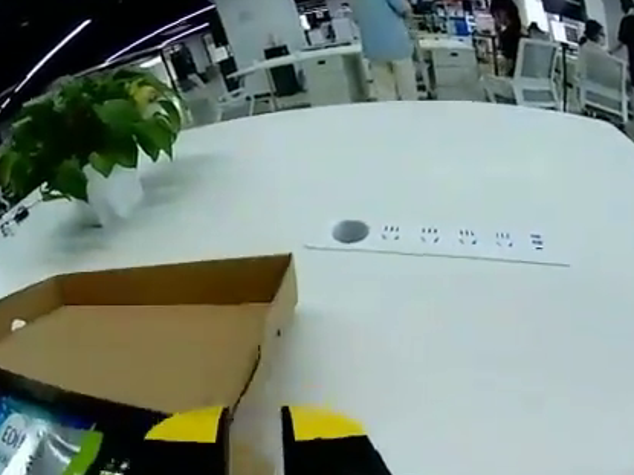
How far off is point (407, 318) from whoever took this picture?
24.8 cm

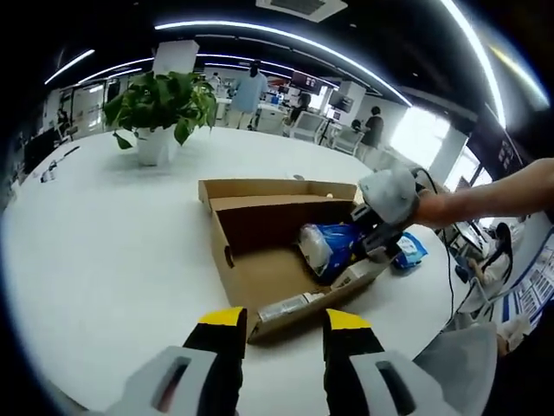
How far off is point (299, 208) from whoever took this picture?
30.3 cm

